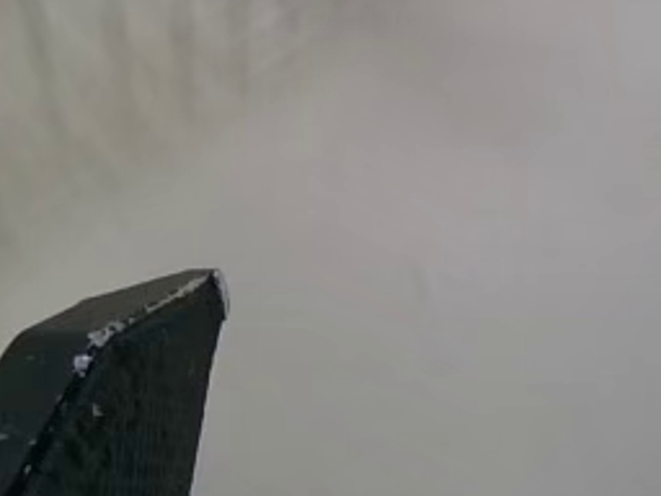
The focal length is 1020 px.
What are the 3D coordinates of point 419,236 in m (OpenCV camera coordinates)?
(0.018, -0.003, 0.203)

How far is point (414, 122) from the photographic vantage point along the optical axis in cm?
21.6

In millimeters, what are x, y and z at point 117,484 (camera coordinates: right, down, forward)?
(-15, 17, 76)

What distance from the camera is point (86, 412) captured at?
0.072 metres

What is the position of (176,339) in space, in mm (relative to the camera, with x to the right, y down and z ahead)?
(-13, 8, 90)

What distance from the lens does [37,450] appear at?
6.7cm

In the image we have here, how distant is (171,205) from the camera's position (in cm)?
19.8

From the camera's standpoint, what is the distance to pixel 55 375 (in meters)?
0.073

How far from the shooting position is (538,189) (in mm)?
213

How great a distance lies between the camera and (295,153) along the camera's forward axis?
208 mm

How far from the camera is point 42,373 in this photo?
7.4 cm

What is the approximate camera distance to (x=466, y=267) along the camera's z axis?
0.201 meters
